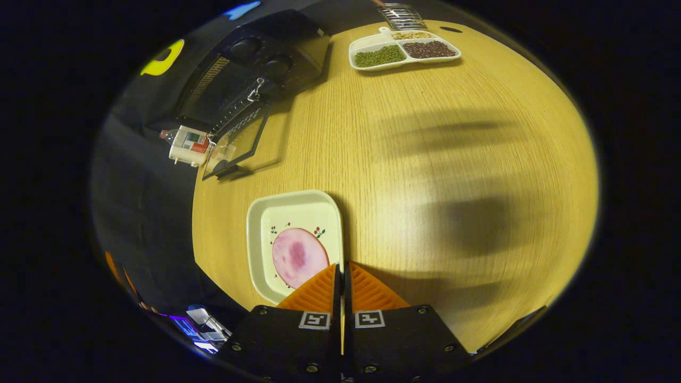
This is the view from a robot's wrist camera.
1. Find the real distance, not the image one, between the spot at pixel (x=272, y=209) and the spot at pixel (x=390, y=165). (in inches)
5.8 inches
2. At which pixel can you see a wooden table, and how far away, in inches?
(x=425, y=159), 4.7 inches
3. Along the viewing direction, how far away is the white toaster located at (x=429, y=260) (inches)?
This photo doesn't show any white toaster.
